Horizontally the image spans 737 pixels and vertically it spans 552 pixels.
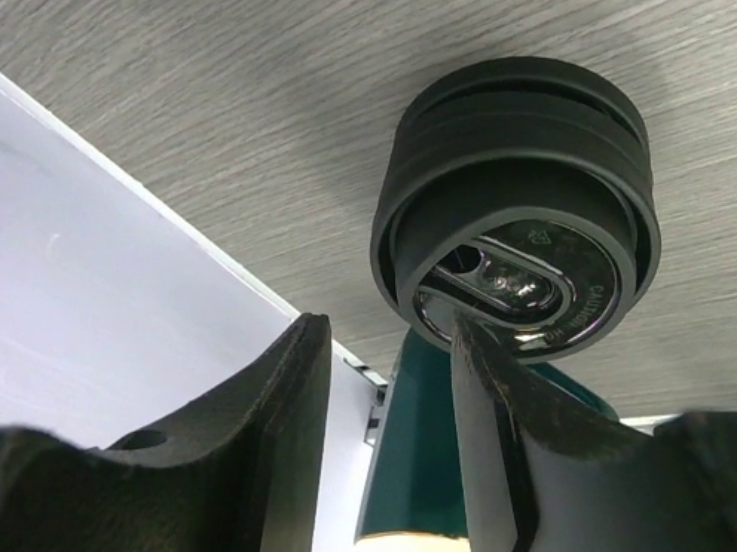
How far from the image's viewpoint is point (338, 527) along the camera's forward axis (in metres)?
0.437

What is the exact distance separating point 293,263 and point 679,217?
17.1cm

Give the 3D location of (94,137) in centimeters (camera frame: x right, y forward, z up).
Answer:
(-11.0, 23.7, 5.6)

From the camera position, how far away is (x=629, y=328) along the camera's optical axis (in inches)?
10.99

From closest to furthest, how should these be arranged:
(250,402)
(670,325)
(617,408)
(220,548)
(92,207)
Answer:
1. (220,548)
2. (250,402)
3. (670,325)
4. (92,207)
5. (617,408)

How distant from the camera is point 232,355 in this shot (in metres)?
0.383

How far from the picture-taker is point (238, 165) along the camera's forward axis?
0.235 metres

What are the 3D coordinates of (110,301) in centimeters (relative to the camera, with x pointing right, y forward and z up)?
(-13.9, 32.3, -1.4)

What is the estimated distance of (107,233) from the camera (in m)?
0.326

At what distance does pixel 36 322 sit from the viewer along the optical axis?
0.953ft

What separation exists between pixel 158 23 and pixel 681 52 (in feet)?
0.526

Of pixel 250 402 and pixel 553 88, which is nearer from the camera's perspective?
pixel 250 402

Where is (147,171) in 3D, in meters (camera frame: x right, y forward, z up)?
(-0.093, 0.248, 0.044)

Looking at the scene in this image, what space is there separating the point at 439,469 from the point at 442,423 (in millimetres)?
19

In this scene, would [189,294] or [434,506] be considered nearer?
[434,506]

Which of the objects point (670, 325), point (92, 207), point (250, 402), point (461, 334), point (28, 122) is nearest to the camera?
point (250, 402)

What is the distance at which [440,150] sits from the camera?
16.0 cm

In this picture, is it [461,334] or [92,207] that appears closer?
[461,334]

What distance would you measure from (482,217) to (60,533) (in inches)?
4.90

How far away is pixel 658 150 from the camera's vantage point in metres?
0.189

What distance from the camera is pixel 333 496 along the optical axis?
438 mm

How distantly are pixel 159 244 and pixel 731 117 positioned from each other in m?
0.298

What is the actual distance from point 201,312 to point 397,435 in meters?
0.172
